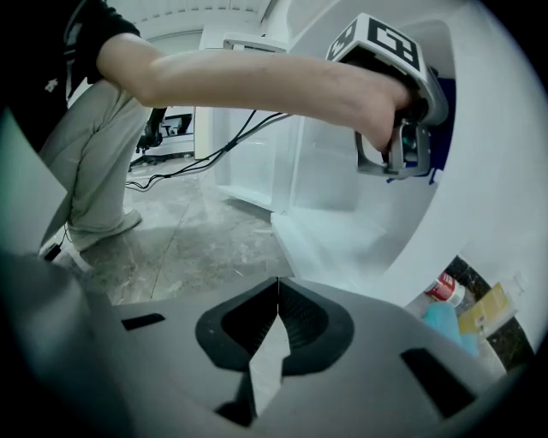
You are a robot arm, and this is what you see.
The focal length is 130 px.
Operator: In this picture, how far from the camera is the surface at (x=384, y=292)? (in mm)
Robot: 95 mm from the camera.
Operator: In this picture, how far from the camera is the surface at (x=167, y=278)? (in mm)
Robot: 200 mm from the camera.
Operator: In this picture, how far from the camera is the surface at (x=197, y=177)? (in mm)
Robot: 776 mm from the camera.
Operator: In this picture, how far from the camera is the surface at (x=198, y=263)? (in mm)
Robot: 245 mm from the camera.
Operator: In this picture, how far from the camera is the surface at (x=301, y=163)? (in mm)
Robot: 262 mm from the camera.
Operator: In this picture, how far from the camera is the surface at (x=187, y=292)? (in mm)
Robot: 187 mm from the camera.
